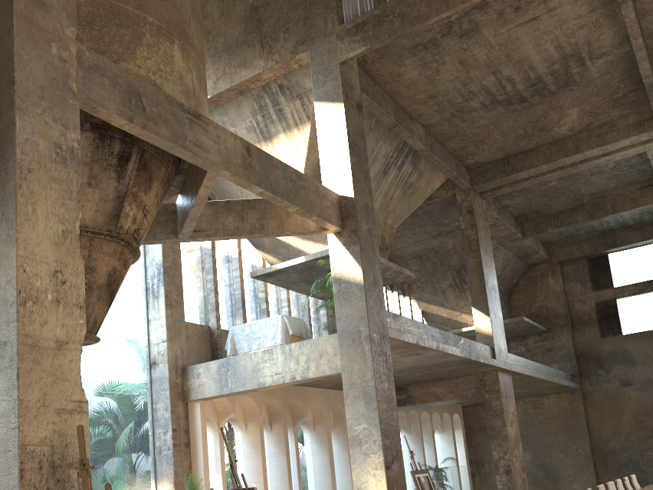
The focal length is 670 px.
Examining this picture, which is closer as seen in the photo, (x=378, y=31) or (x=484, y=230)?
(x=378, y=31)

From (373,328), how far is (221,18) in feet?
24.6

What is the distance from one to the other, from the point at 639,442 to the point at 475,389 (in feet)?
32.6

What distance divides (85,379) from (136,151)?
48.3m

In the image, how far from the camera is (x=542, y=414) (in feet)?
82.0

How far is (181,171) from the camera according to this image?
10530 millimetres

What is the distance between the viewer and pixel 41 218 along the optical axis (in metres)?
5.33

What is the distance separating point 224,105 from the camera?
14613mm

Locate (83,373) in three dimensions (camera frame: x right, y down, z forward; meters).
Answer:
(-19.64, 10.21, 52.80)

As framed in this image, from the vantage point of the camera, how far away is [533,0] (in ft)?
41.6

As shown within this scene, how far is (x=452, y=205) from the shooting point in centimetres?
1984

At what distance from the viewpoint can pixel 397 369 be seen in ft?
51.0

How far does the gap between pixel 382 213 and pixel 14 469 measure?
13537 millimetres

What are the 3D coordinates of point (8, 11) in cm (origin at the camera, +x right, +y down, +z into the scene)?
(-260, -189, 577)

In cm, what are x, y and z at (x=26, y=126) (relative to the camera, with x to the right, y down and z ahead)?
(-239, -93, 547)

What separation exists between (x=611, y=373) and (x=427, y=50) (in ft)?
52.5

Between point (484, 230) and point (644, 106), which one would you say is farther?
point (484, 230)

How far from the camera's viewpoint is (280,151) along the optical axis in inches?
573

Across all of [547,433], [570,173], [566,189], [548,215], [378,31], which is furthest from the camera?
[547,433]

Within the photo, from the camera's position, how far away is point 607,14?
13.3 metres

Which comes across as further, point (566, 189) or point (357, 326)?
point (566, 189)

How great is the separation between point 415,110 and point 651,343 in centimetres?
1424

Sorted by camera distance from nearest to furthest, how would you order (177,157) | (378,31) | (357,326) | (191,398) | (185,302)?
1. (177,157)
2. (357,326)
3. (378,31)
4. (191,398)
5. (185,302)
